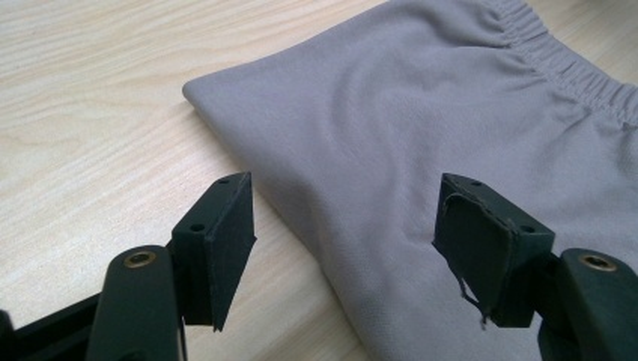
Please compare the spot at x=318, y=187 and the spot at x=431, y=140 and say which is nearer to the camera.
spot at x=318, y=187

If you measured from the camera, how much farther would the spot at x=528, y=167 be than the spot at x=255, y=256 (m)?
0.024

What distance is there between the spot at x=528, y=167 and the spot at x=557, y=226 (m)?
0.033

